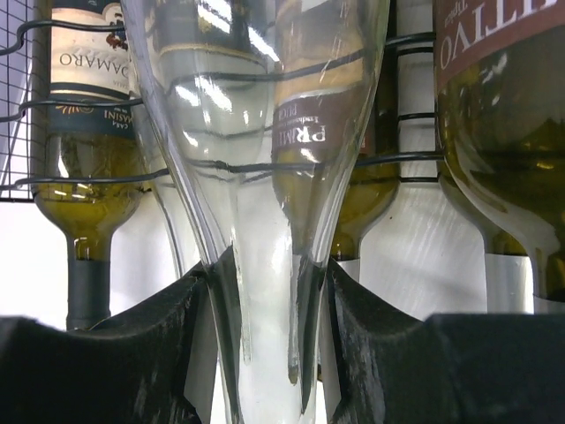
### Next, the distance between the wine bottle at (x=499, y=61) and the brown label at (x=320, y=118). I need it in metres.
The distance is about 0.05 m.

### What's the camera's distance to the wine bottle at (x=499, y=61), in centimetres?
It's about 7 cm away.

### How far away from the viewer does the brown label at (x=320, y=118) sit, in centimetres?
Looks like 10 cm.

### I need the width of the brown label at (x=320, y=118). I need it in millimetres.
I'd say 15 mm.

